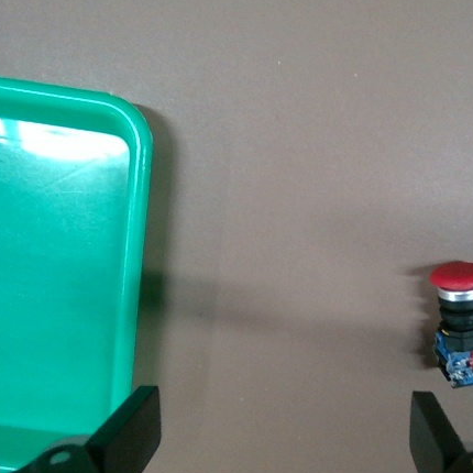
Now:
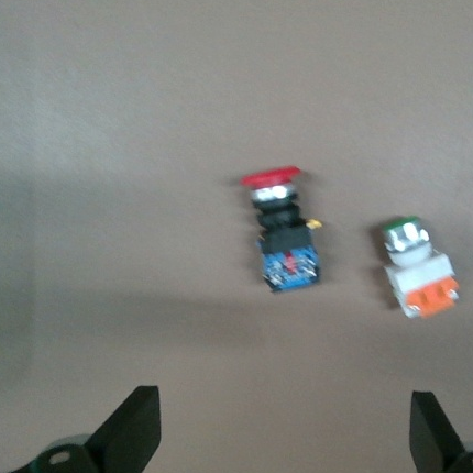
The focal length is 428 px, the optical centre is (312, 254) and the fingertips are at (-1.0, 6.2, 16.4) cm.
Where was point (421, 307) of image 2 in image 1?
out of view
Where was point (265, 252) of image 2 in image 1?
[451, 349]
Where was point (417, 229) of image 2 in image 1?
out of view
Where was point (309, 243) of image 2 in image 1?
out of view
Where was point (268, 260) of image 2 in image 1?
[455, 357]
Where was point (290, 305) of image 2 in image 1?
[466, 397]
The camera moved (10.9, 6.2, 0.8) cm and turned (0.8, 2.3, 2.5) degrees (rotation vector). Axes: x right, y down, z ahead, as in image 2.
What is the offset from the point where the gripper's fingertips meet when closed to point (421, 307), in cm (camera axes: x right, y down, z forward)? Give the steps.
In image 1: out of view, so can't triangulate
Depth by eye: about 27.6 cm
Right of the camera = (x - centre x) * depth / focal length = (421 - 312) * 27.6 / 428 = 7.0 cm
Down from the camera = (y - centre y) * depth / focal length = (307 - 254) * 27.6 / 428 = 3.4 cm
From the fingertips = (right, down, depth) - fingertips = (7.0, 3.4, 27.6) - (-1.0, 6.2, 16.4) = (8.0, -2.8, 11.2) cm
Is that point where the fingertips would close? no
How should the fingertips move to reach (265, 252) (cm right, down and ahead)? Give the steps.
In image 1: (451, 349)
Lens distortion: small
Without the rotation = (451, 349) rotated by (-0.8, -2.3, -2.5) degrees = (437, 348)
Shift in x = 437 - 265 = 172 px
Pixels from centre = 437 - 312 = 125 px
Depth = (focal length * move right - pixels from centre * move ahead) / shift = (428 * 10.9 - 125 * 0.8) / 172 = (4665.2 - 100) / 172 = 4565.2 / 172 = 26.5 cm
Right of the camera = (x - centre x) * depth / focal length = (265 - 312) * 26.5 / 428 = -2.9 cm
Down from the camera = (y - centre y) * depth / focal length = (252 - 254) * 26.5 / 428 = -0.1 cm
From the fingertips = (right, down, depth) - fingertips = (-2.9, -0.1, 26.5) - (-1.0, 6.2, 16.4) = (-1.9, -6.3, 10.1) cm
Is that point where the fingertips would close? no
